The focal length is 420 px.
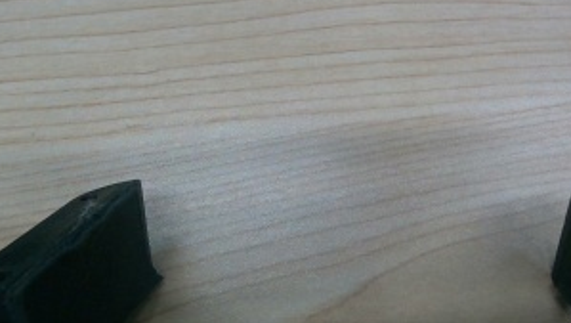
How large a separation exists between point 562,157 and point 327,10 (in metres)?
0.081

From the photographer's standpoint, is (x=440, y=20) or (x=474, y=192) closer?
(x=474, y=192)

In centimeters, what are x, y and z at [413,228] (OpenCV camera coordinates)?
(3.1, 1.6, 9.8)

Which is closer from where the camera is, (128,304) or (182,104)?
(128,304)

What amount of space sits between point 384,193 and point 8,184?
3.78 inches

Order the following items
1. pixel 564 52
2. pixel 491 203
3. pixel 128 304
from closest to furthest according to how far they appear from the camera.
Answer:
pixel 128 304 → pixel 491 203 → pixel 564 52

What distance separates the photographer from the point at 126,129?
0.382ft

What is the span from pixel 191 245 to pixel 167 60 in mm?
58

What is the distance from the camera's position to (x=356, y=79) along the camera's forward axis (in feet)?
0.394

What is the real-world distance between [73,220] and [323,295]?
0.053 m

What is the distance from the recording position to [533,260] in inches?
3.64

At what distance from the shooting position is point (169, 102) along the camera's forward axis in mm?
120

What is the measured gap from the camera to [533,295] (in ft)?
0.291

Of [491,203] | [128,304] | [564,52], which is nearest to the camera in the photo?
[128,304]

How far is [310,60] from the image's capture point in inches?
4.90

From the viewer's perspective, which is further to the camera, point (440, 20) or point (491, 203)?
point (440, 20)

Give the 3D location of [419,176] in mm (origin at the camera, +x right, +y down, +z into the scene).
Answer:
(34, 4, 104)

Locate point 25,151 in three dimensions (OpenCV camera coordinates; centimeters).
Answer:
(-6.9, -0.2, 11.5)

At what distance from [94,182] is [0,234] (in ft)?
0.080

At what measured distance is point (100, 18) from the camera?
0.137 meters

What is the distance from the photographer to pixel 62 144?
0.378 ft

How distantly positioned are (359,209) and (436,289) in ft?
0.084

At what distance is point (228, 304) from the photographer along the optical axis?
3.64 inches
